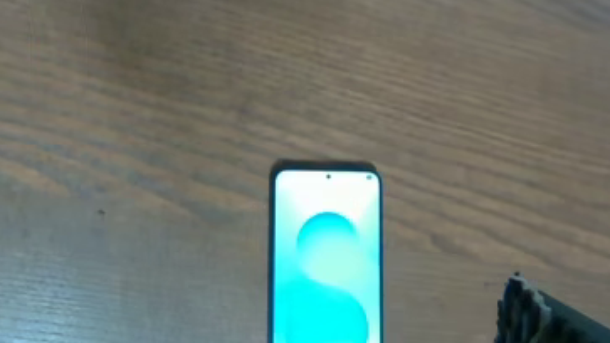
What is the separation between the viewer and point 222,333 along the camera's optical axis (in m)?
0.342

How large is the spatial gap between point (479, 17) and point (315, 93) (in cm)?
14.7

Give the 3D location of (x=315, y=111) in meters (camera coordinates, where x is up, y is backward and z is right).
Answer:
(0.040, -0.368, 0.006)

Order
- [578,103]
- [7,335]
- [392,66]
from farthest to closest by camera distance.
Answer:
[578,103]
[392,66]
[7,335]

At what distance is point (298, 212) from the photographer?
0.354 metres

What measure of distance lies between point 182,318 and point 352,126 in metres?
0.166

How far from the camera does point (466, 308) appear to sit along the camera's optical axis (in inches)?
15.79

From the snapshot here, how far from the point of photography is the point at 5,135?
30.1 centimetres

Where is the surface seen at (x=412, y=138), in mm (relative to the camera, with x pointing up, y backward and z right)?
(24, -393, 74)

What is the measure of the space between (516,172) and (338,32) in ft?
0.554

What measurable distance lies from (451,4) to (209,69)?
0.626ft

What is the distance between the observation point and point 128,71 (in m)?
0.327

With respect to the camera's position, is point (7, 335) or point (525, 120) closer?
point (7, 335)

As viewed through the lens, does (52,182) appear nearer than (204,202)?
Yes

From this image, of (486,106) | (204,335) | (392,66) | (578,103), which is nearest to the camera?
(204,335)

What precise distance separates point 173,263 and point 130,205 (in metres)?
0.044

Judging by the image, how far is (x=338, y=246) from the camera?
14.23 inches

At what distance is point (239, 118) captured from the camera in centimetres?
35.0

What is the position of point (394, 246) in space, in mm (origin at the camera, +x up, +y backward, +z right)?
(-50, -384, 59)

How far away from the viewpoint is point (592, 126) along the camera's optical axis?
44.7 cm

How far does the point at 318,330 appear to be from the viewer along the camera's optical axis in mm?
355

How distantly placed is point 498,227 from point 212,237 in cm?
20.8
